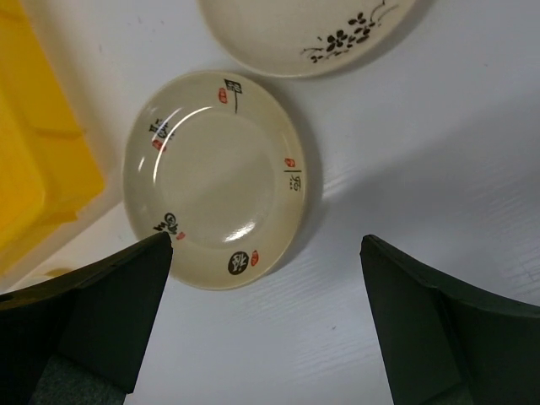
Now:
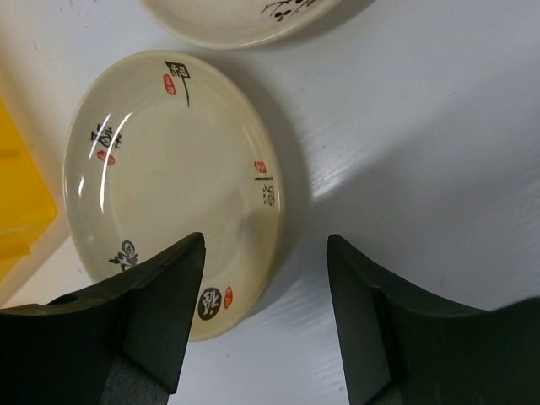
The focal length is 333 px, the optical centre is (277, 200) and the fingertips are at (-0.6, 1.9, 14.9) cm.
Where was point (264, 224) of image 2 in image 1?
[289, 204]
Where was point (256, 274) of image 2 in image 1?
[279, 241]
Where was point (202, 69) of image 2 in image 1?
[253, 88]
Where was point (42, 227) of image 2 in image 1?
[86, 199]
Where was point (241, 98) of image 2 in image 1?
[282, 111]
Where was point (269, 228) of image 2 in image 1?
[293, 208]
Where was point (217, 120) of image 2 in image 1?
[258, 125]
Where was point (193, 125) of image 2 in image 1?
[237, 127]
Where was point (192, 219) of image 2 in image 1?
[229, 199]
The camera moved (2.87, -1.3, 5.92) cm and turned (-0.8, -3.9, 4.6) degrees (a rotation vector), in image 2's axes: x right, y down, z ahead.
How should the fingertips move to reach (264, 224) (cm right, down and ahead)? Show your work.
In image 1: (289, 204)
Lens distortion: small
Corrected for the turn = (289, 204) rotated by (0.8, 3.9, -4.6) degrees = (312, 197)
Disparity in x = 312 − 264 = 48 px
Pixels from centre = 312 − 277 = 35 px
Depth = (focal length × move right − pixels from centre × move ahead) ÷ disparity = (333 × 2.87 − 35 × 5.92) ÷ 48 = (955.71 − 207.2) ÷ 48 = 748.51 ÷ 48 = 15.6 cm
Right of the camera = (x − centre x) × depth ÷ focal length = (264 − 277) × 15.6 ÷ 333 = -0.6 cm
Down from the camera = (y − centre y) × depth ÷ focal length = (224 − 200) × 15.6 ÷ 333 = 1.1 cm
From the fingertips = (right, down, depth) − fingertips = (-0.6, 1.1, 15.6) − (-0.6, 1.9, 14.9) = (0.0, -0.8, 0.7) cm
Is that point where the fingertips would close? maybe
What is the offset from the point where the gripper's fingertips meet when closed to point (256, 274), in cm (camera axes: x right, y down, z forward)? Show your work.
In image 1: (279, 241)
Lens distortion: small
Corrected for the turn = (279, 241) rotated by (0.8, 3.9, -4.6) degrees = (305, 235)
Disparity in x = 305 − 256 = 49 px
Pixels from centre = 305 − 277 = 28 px
Depth = (focal length × move right − pixels from centre × move ahead) ÷ disparity = (333 × 2.87 − 28 × 5.92) ÷ 49 = (955.71 − 165.76) ÷ 49 = 789.95 ÷ 49 = 16.1 cm
Right of the camera = (x − centre x) × depth ÷ focal length = (256 − 277) × 16.1 ÷ 333 = -1.0 cm
Down from the camera = (y − centre y) × depth ÷ focal length = (274 − 200) × 16.1 ÷ 333 = 3.6 cm
From the fingertips = (right, down, depth) − fingertips = (-1.0, 3.6, 16.1) − (-0.6, 1.9, 14.9) = (-0.4, 1.7, 1.2) cm
Is that point where the fingertips would close? no
